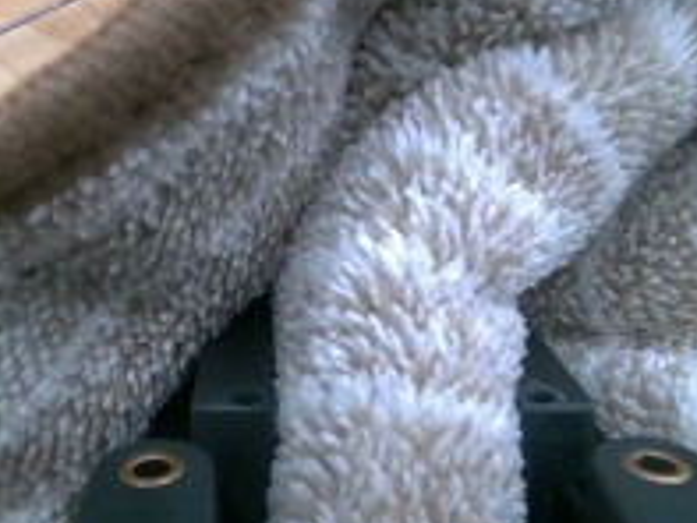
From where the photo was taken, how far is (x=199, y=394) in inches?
2.93

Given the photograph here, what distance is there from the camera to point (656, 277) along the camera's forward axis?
0.299 ft

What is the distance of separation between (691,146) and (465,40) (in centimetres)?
2.8

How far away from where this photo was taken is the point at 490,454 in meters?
0.072

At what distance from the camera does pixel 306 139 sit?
0.261 ft

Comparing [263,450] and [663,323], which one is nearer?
[263,450]

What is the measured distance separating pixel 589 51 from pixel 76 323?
5.8 cm

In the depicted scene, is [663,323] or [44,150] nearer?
[44,150]

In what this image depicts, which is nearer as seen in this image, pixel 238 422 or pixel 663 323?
pixel 238 422

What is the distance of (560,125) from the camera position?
78mm

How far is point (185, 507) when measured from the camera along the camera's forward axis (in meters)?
0.063

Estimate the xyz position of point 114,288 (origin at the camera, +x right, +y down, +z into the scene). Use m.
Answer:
(-0.024, 0.003, 0.076)

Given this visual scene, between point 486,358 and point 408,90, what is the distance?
29 millimetres

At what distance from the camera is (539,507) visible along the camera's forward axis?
0.251 ft

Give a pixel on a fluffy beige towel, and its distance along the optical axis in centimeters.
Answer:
(536, 97), 7.8 centimeters

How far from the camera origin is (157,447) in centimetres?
7.1

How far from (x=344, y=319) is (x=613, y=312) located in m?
0.038

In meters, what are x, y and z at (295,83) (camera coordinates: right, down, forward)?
(-0.005, -0.017, 0.074)
